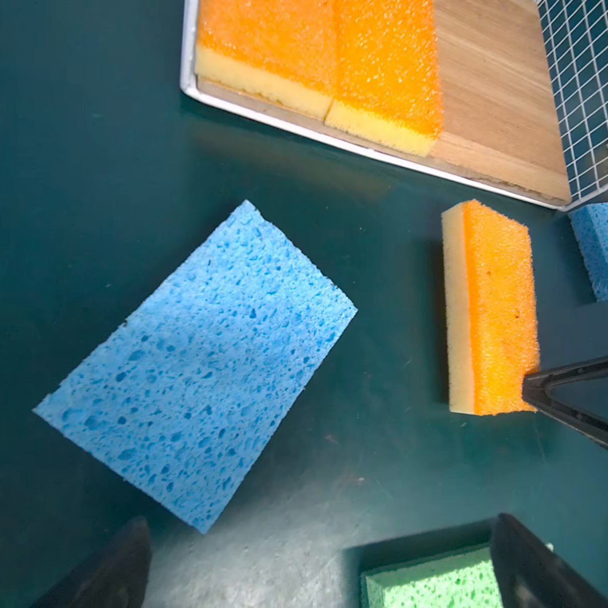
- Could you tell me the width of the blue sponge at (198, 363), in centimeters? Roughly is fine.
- 7 centimeters
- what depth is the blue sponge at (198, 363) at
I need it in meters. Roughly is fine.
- 0.14 meters
